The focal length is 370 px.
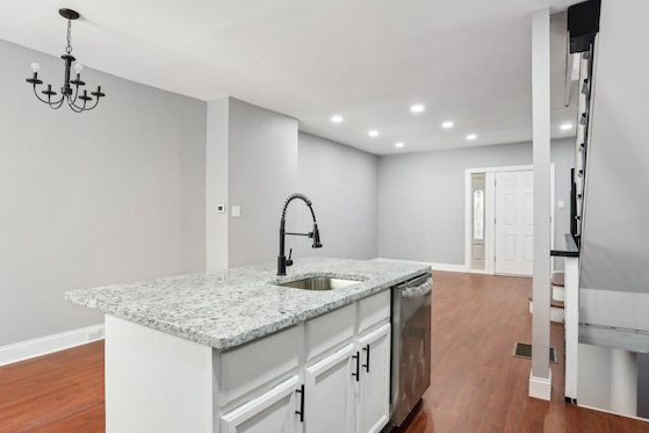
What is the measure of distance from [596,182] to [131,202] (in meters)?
4.01

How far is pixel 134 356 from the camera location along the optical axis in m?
1.31

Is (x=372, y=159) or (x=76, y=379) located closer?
(x=76, y=379)

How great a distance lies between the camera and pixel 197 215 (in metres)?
4.38

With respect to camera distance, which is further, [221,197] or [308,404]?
[221,197]

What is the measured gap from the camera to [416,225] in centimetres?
811

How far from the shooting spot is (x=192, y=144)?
4.33 meters

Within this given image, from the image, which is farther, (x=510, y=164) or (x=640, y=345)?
(x=510, y=164)

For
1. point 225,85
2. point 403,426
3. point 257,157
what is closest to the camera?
point 403,426

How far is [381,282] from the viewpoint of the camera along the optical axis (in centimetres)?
190

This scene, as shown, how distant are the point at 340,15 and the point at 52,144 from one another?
2.65m

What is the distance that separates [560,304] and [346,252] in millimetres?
3796

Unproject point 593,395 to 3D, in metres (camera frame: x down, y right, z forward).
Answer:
(1.56, 2.35, 3.35)

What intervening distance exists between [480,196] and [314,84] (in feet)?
15.9

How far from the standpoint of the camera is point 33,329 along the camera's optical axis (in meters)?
3.07

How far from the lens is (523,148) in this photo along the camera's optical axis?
7.04 metres

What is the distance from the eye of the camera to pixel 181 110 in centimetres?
425

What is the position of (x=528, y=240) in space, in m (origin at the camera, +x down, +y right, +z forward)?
(0.45, 3.71, 6.97)

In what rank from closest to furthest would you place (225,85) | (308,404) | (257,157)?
(308,404) < (225,85) < (257,157)

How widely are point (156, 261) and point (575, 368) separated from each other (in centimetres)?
379

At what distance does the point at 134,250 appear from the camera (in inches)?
148

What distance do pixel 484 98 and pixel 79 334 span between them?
16.1 ft

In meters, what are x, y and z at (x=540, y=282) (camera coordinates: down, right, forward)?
(0.44, 1.42, 2.52)
